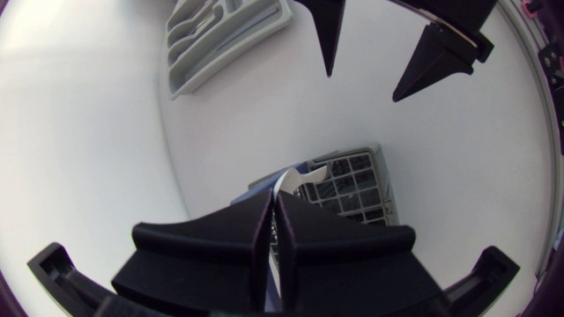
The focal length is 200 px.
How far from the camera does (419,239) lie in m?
0.219

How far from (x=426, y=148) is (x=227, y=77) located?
1.293ft

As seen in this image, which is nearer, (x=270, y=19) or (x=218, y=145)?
(x=270, y=19)

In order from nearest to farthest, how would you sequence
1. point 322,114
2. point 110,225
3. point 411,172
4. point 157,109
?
1. point 411,172
2. point 322,114
3. point 110,225
4. point 157,109

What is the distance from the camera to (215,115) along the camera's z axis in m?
0.437

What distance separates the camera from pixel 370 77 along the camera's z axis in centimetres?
25.2

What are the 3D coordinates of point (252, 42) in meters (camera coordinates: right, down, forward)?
(-0.039, -0.186, 0.333)

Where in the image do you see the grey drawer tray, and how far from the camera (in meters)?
(223, 40), 0.400 meters

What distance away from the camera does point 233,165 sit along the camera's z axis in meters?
0.416

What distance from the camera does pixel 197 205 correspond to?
517 millimetres

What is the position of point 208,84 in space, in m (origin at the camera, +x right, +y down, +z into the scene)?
(-0.156, -0.141, 0.447)

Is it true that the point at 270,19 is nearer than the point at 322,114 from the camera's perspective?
No

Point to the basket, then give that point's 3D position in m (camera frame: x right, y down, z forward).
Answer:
(350, 187), at (0.068, 0.039, 0.166)

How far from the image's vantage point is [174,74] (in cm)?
46.3

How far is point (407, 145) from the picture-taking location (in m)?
0.231

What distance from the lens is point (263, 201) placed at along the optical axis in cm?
8.3

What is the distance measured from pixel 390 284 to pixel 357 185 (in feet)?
0.467

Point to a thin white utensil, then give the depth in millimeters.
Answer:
[285, 184], 121 millimeters

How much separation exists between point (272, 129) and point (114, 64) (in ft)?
2.123

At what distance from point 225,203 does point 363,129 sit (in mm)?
344
